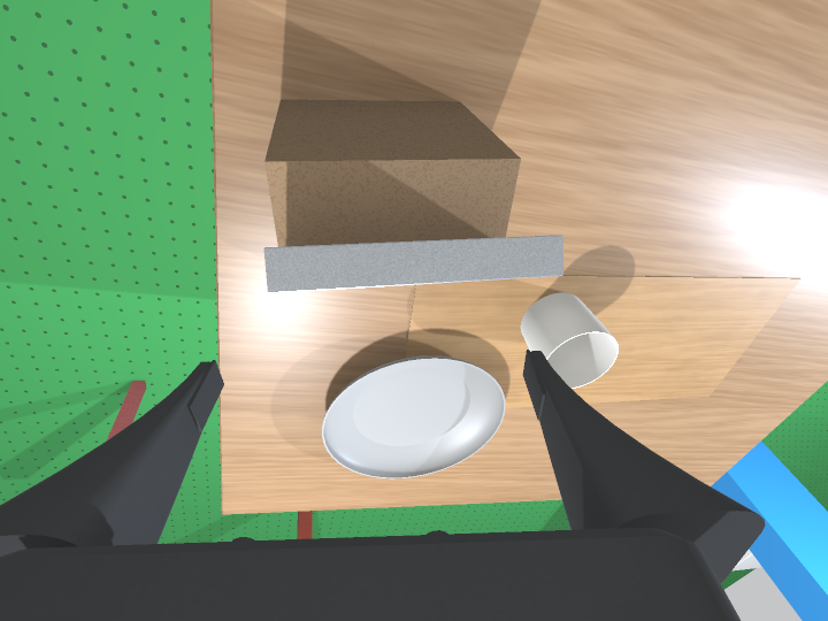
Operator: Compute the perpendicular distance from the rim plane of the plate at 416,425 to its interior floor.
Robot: 1.0 inches
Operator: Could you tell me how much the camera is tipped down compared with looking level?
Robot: 51 deg
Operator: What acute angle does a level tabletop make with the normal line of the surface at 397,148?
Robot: 0 deg
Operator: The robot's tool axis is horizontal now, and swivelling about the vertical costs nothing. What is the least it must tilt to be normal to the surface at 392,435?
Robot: 90 deg
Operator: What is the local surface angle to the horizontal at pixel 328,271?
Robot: 31 deg
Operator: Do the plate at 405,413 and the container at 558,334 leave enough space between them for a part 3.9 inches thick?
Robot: no
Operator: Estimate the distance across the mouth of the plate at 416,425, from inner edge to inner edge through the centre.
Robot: 8.8 inches
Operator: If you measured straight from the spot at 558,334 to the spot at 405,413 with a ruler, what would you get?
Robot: 8.9 inches
